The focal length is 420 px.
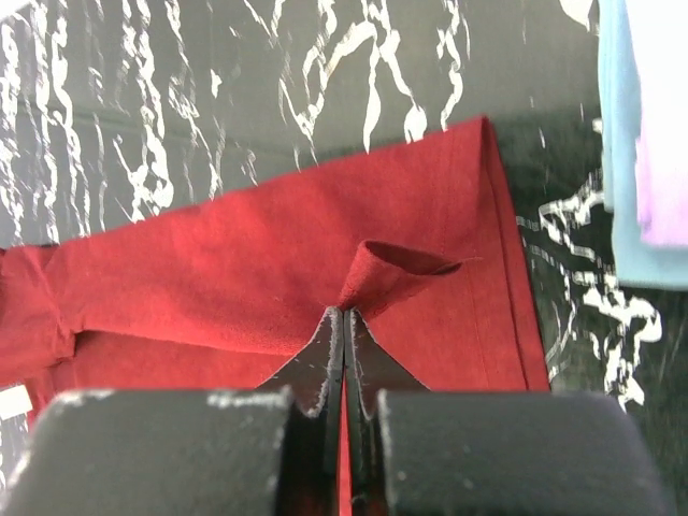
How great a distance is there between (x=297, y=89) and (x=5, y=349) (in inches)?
15.34

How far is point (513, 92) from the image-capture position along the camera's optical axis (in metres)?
0.196

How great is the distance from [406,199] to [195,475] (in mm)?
205

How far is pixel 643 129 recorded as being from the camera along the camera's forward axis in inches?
5.27

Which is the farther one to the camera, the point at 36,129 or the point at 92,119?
the point at 36,129

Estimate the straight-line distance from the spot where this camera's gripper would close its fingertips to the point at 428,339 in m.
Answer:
0.091

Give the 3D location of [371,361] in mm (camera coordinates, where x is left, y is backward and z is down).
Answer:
(-5, -96, 22)

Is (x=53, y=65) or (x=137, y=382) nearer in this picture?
(x=137, y=382)

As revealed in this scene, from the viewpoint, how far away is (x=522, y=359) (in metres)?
0.203

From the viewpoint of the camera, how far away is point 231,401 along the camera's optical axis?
0.034m

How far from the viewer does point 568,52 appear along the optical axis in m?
0.182

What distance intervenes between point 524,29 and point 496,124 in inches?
1.68

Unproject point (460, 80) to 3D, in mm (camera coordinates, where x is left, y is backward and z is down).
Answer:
(-56, -208, -91)

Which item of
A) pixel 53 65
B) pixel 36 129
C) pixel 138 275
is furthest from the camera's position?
pixel 36 129

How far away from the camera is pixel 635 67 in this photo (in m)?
0.138

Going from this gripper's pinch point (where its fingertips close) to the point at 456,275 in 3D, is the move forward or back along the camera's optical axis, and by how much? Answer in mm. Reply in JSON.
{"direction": "forward", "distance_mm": 64}

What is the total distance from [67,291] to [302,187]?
28.4 cm

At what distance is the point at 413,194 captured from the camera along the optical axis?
0.223m

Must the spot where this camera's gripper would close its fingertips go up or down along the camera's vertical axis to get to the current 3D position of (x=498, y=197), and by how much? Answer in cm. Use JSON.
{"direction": "up", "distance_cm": 5.1}

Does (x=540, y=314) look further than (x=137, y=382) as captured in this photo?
No

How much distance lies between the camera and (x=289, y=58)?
0.856ft

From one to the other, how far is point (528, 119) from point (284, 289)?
0.168 m

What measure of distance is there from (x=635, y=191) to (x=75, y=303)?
42.6 centimetres

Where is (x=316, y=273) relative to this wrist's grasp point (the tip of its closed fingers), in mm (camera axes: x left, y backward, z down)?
(17, -107, -13)

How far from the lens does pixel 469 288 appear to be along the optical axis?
0.694ft

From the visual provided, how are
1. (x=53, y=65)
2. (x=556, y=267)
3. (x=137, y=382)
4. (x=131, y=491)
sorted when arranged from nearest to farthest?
1. (x=131, y=491)
2. (x=556, y=267)
3. (x=137, y=382)
4. (x=53, y=65)

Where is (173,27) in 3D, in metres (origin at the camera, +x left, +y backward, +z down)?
(0.132, -0.315, -0.178)
